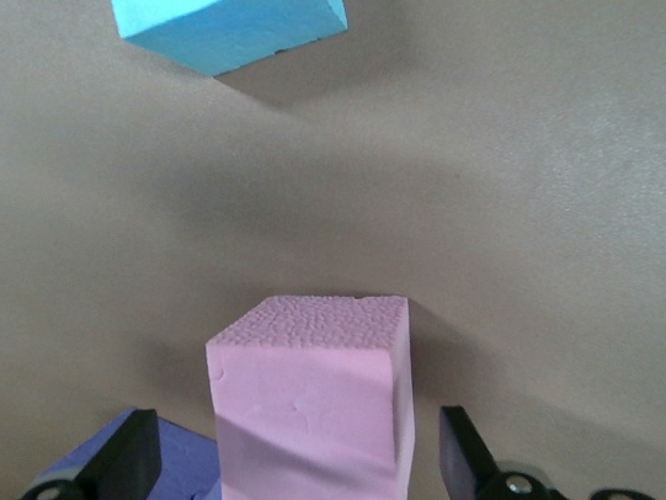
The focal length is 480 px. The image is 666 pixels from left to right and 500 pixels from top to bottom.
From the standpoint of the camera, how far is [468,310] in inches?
7.45

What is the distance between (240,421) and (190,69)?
144 millimetres

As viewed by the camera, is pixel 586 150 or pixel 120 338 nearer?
pixel 586 150

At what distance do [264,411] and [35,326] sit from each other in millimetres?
158

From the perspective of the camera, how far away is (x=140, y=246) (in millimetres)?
219

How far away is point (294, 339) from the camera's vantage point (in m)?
0.152

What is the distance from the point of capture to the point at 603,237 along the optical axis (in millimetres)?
174

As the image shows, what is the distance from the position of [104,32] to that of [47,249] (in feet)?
0.349

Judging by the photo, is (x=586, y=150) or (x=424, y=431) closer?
(x=586, y=150)

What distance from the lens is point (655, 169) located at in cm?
16.7

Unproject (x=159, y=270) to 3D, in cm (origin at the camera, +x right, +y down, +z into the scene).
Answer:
(-8.0, 0.9, 21.9)

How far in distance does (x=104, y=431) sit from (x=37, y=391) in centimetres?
6.1

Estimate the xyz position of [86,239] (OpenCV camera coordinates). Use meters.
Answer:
(-0.117, -0.005, 0.225)

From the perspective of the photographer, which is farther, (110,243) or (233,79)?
(110,243)

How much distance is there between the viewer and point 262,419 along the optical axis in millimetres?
150

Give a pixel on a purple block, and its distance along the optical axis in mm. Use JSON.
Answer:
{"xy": [169, 485], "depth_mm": 194}

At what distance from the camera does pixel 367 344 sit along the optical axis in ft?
0.472

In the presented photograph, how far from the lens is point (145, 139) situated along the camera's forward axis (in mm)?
210
